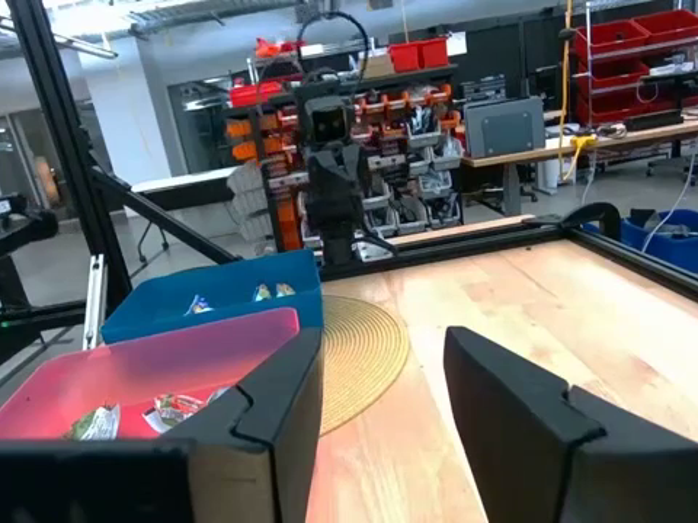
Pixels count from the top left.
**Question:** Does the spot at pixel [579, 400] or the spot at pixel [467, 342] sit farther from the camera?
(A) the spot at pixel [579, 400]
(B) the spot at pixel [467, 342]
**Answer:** B

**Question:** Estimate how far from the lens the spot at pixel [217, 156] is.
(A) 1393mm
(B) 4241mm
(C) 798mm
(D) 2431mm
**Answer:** B

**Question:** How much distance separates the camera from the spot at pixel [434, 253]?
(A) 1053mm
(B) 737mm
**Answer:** B

